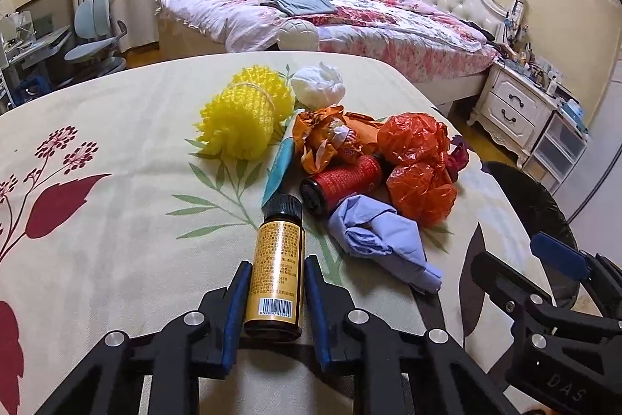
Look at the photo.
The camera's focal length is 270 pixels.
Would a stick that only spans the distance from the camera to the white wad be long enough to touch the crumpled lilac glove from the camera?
yes
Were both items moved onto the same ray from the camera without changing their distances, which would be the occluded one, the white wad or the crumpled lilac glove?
the white wad
